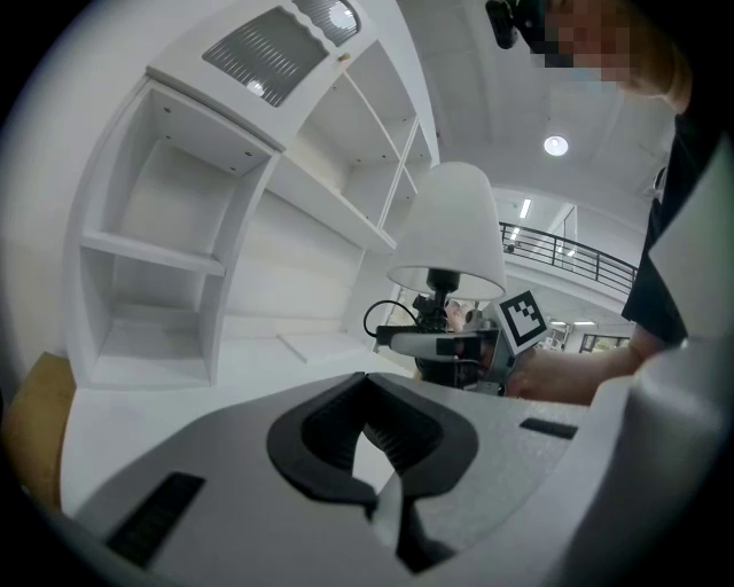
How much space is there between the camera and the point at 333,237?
0.751 m

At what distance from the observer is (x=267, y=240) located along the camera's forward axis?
0.521 metres

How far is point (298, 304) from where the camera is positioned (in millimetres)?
694

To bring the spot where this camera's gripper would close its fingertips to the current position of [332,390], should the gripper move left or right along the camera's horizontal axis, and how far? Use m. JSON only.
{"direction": "left", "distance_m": 0.027}

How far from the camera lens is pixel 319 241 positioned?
69.5 centimetres

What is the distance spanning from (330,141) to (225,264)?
2.051ft

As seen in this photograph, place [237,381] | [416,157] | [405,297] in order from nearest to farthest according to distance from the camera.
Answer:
[237,381]
[416,157]
[405,297]

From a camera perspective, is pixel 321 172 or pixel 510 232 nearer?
pixel 321 172

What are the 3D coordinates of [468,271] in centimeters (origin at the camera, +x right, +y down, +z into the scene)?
(9.6, -2.0, 15.0)

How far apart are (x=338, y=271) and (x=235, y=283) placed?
1.529 ft

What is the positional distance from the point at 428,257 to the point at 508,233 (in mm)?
4925

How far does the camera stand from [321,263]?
0.736 metres

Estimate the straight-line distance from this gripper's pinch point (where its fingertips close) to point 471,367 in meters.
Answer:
0.140

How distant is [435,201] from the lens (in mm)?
185

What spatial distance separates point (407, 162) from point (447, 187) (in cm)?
94.8

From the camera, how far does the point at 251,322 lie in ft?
1.772

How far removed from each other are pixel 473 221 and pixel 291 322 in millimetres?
705

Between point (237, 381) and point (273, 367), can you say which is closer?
point (237, 381)

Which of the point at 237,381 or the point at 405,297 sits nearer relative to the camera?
the point at 237,381

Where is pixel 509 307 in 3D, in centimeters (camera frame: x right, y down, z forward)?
(15.7, 1.7, 15.9)

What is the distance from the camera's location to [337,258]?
0.808m

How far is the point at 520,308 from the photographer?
0.510 feet

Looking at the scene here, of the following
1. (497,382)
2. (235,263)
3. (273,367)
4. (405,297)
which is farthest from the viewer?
(405,297)

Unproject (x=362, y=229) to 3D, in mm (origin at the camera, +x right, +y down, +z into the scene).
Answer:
(-15, -228, 612)

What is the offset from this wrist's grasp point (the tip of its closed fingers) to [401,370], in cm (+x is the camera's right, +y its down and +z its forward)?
(15.2, 30.9, 63.5)

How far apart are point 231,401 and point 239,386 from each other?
2.01 inches

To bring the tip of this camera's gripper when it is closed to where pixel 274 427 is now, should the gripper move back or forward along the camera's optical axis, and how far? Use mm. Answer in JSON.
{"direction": "back", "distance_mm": 59}
